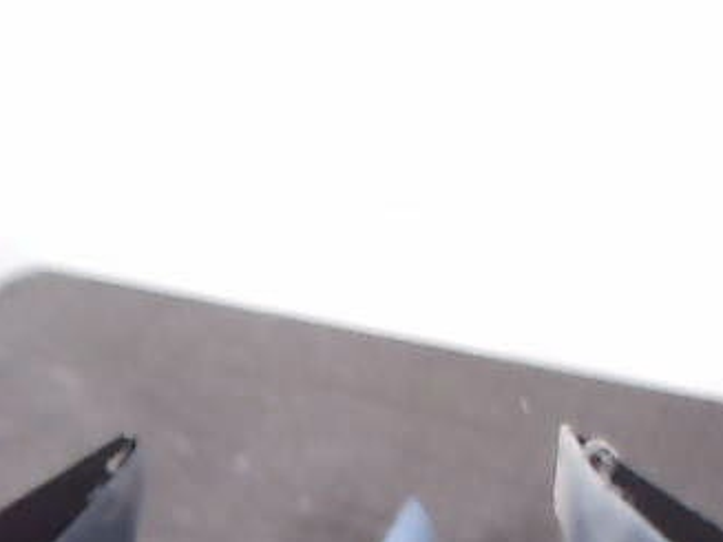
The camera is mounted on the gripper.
The actual distance between the spot at pixel (715,505) and the spot at pixel (246,534) is close to 14.9 in.
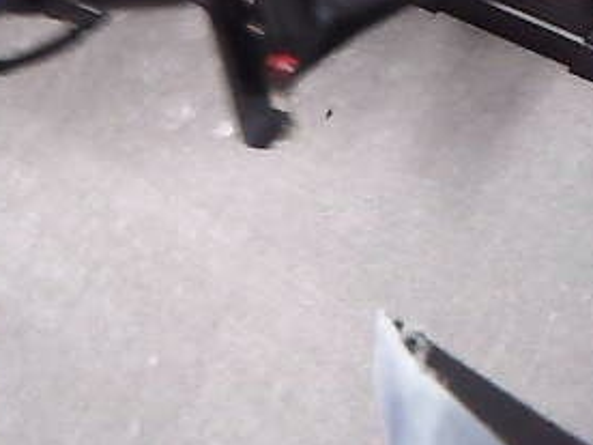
The actual distance between the spot at pixel (525,306) and the spot at pixel (187,274) is close to 6.3 in.
